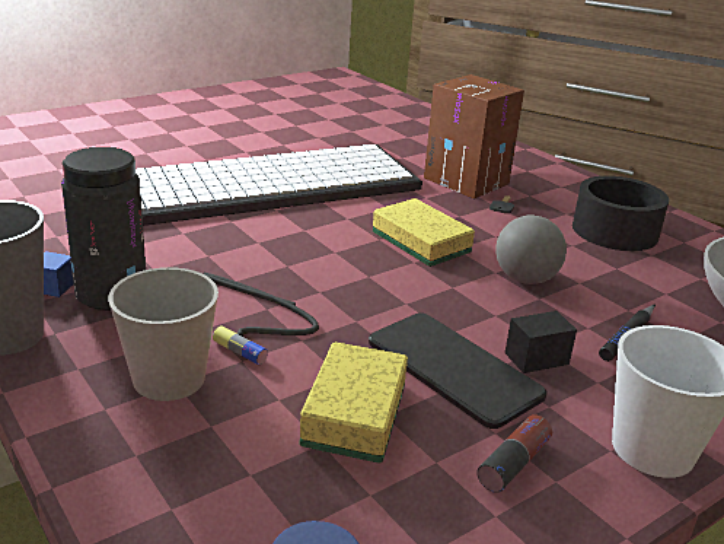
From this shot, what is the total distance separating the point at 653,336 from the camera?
59.2 cm

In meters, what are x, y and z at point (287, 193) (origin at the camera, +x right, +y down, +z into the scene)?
(-0.085, -0.090, 0.917)

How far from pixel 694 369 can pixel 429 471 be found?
8.12 inches

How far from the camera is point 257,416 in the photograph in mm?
597

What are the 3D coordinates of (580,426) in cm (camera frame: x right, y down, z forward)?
(16.4, 11.6, 61.4)

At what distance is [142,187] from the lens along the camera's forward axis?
90.1cm

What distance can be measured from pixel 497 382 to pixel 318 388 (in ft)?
0.491

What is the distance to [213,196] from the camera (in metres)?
0.895

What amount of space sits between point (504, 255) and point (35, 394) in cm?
43.3

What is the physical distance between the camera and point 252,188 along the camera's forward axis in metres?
0.917

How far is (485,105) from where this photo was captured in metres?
0.912

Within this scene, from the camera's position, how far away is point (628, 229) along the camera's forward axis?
86.1 centimetres

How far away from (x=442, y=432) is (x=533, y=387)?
9.1 cm

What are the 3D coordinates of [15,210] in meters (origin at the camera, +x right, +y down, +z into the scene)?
(-0.285, -0.050, 0.646)

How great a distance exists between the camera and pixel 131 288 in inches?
24.08

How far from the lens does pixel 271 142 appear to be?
1.095 m
